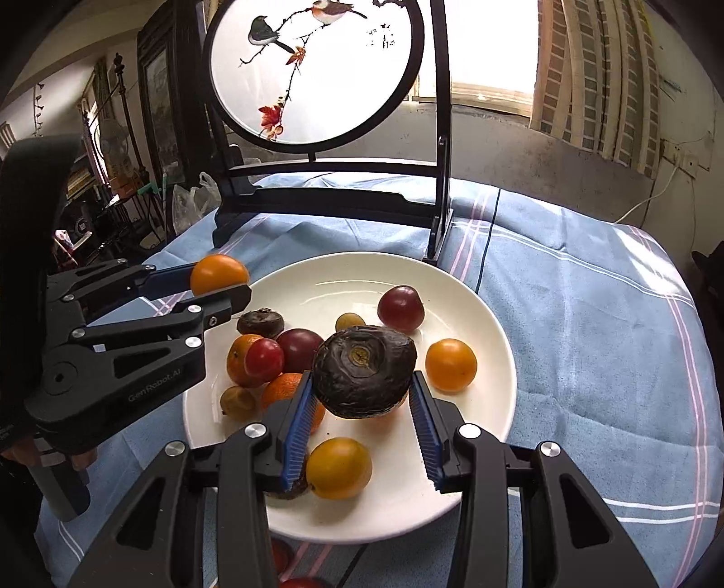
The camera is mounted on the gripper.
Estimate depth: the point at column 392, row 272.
about 27.1 cm
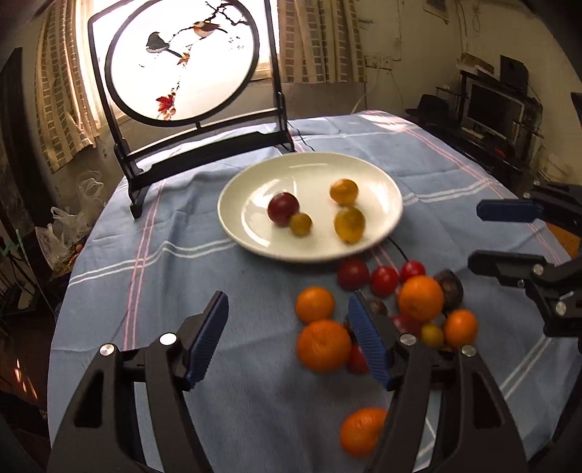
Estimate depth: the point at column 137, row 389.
about 14.8 cm
